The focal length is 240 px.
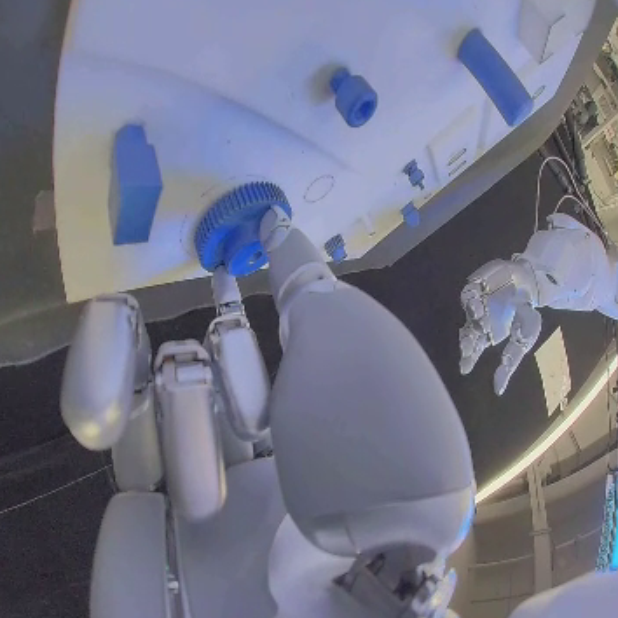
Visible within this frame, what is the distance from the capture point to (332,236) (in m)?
0.242

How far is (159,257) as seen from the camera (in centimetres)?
11.0

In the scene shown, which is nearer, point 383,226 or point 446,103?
point 446,103

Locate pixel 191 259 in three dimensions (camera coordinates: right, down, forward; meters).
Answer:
(-0.070, -0.024, 0.129)

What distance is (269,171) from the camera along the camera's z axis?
10.8cm

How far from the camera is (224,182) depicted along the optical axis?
0.315 feet

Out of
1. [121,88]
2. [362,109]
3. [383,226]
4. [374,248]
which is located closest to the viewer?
[121,88]

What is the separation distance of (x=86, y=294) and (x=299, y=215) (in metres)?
0.141

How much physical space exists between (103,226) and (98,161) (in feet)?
0.092

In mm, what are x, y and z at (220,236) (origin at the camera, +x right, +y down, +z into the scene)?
(-44, -29, 110)

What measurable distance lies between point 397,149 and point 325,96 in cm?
10.6

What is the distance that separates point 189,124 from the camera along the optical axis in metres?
0.062

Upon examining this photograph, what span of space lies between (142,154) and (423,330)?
1.013m

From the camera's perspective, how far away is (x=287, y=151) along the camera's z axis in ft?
0.331

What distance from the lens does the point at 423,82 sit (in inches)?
3.22

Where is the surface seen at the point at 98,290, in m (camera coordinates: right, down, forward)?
(-0.109, -0.008, 0.092)

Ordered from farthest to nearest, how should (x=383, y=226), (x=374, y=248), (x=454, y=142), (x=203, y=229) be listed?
(x=374, y=248)
(x=383, y=226)
(x=454, y=142)
(x=203, y=229)

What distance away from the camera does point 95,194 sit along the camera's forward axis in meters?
0.057

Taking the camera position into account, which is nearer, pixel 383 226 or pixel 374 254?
pixel 383 226

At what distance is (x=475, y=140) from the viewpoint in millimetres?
194

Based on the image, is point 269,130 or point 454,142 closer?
point 269,130

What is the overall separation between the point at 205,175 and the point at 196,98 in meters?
0.032
